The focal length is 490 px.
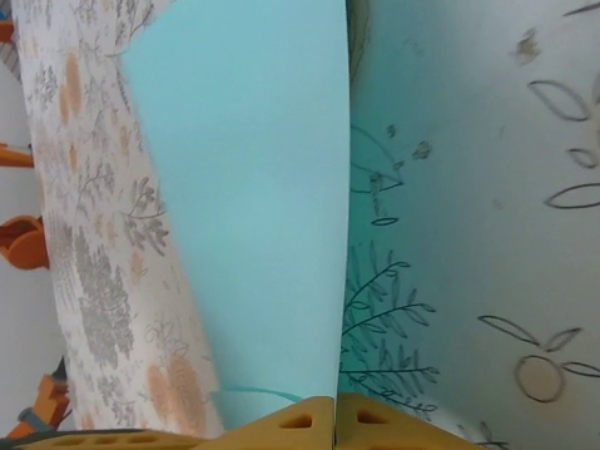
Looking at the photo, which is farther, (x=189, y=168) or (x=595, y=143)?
(x=189, y=168)

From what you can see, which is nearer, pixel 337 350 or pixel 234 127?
pixel 337 350

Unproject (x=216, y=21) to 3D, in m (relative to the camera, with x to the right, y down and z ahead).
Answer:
(-0.025, -0.061, 0.153)

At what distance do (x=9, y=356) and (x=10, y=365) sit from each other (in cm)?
1.0

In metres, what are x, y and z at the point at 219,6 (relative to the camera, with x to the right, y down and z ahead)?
(-0.024, -0.064, 0.149)

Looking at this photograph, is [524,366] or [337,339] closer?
[524,366]

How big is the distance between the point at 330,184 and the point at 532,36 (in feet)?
0.182

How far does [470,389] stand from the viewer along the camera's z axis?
90mm

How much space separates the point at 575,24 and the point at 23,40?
524 mm

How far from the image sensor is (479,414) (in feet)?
0.292

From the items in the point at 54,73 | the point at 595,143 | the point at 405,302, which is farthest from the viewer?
the point at 54,73

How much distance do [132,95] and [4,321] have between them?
1.475 feet

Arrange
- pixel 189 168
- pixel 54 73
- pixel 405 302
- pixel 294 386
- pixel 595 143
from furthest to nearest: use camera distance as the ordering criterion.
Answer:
pixel 54 73 > pixel 189 168 > pixel 294 386 > pixel 405 302 > pixel 595 143

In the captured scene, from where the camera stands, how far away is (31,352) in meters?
0.578

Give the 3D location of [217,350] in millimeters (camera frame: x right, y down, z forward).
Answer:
(-31, 47, 188)

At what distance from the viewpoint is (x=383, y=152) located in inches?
4.03

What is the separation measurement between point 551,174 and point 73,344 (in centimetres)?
47.9

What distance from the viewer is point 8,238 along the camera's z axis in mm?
570

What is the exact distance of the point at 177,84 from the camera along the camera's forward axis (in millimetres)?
182

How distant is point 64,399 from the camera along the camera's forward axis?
59.2cm

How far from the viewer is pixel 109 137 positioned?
10.84 inches

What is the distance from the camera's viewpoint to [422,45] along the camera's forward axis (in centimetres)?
9.1

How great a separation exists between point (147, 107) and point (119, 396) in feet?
0.704
